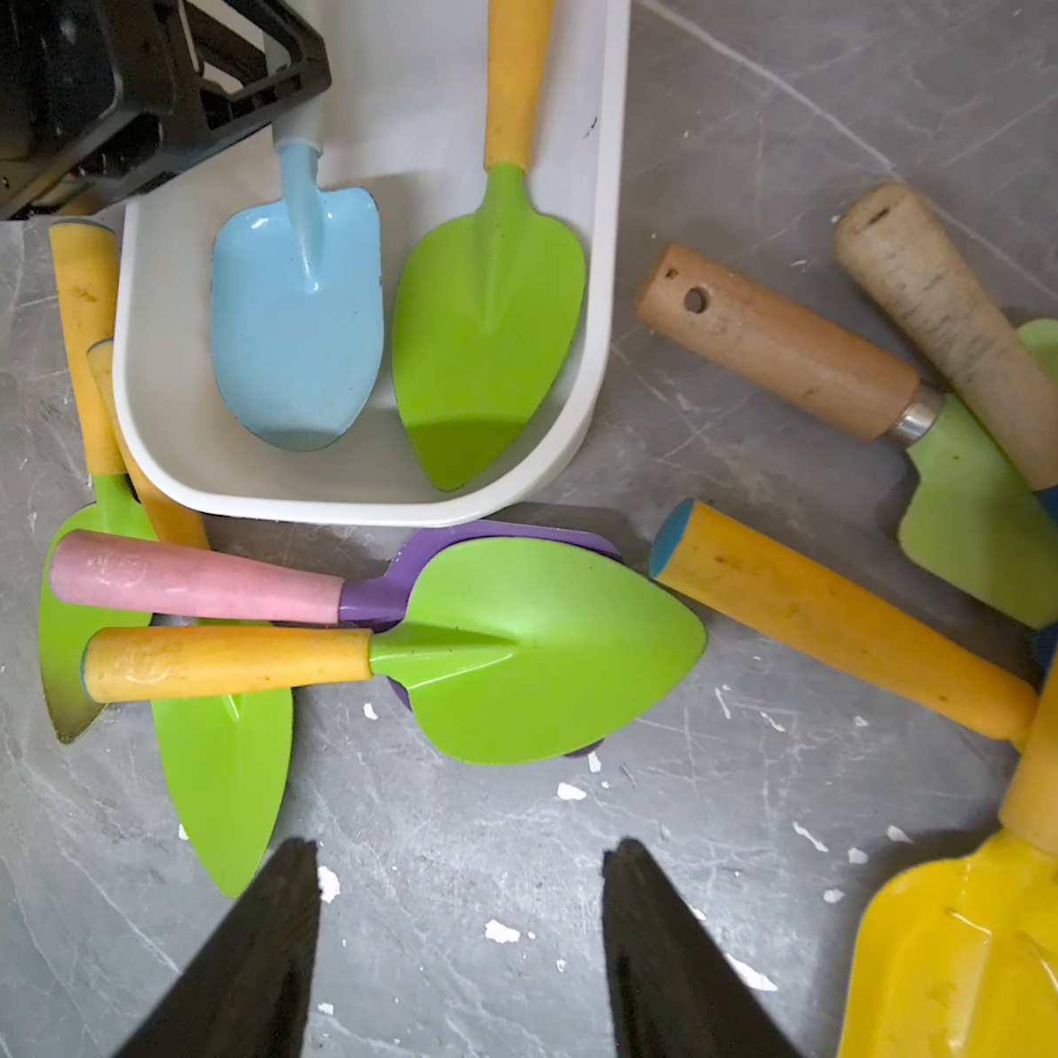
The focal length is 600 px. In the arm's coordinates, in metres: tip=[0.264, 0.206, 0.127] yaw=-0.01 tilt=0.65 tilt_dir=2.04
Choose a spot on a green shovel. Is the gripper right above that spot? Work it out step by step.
Green shovel: pixel (540, 644)
Where the gripper would land: (553, 731)
Error right in the picture ≈ -0.005 m
Error up in the picture ≈ 0.026 m
Picture right, in the arm's axes = (cos(yaw), sin(yaw)) = (cos(-0.01), sin(-0.01)) = (1.000, -0.010)
Picture up, in the arm's axes = (-sin(yaw), cos(yaw)) = (0.010, 1.000)
Move = error right · picture right + error up · picture up = -0.005 · (1.000, -0.010) + 0.026 · (0.010, 1.000) = (-0.005, 0.026) m
New position = tip + move = (0.264, 0.206) + (-0.005, 0.026) = (0.259, 0.232) m
Length of the move = √((-0.005)² + 0.026²) = 0.026 m
Lined up (within 0.02 m)? 0.026 ≥ 0.02, so no
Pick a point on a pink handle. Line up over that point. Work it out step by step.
Pink handle: pixel (106, 570)
Where the gripper would land: (553, 731)
Error right in the picture ≈ -0.150 m
Error up in the picture ≈ 0.048 m
Picture right, in the arm's axes = (cos(yaw), sin(yaw)) = (cos(-0.01), sin(-0.01)) = (1.000, -0.010)
Picture up, in the arm's axes = (-sin(yaw), cos(yaw)) = (0.010, 1.000)
Move = error right · picture right + error up · picture up = -0.150 · (1.000, -0.010) + 0.048 · (0.010, 1.000) = (-0.150, 0.050) m
New position = tip + move = (0.264, 0.206) + (-0.150, 0.050) = (0.114, 0.256) m
Length of the move = √((-0.150)² + 0.050²) = 0.158 m
Already lined up (within 0.02 m)? 0.158 ≥ 0.02, so no
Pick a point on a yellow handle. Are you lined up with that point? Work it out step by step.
Yellow handle: pixel (511, 75)
Where the gripper would land: (553, 731)
Error right in the picture ≈ -0.009 m
Error up in the picture ≈ 0.206 m
Picture right, in the arm's axes = (cos(yaw), sin(yaw)) = (cos(-0.01), sin(-0.01)) = (1.000, -0.010)
Picture up, in the arm's axes = (-sin(yaw), cos(yaw)) = (0.010, 1.000)
Move = error right · picture right + error up · picture up = -0.009 · (1.000, -0.010) + 0.206 · (0.010, 1.000) = (-0.007, 0.206) m
New position = tip + move = (0.264, 0.206) + (-0.007, 0.206) = (0.257, 0.412) m
Length of the move = √((-0.007)² + 0.206²) = 0.206 m
Lined up (within 0.02 m)? 0.206 ≥ 0.02, so no
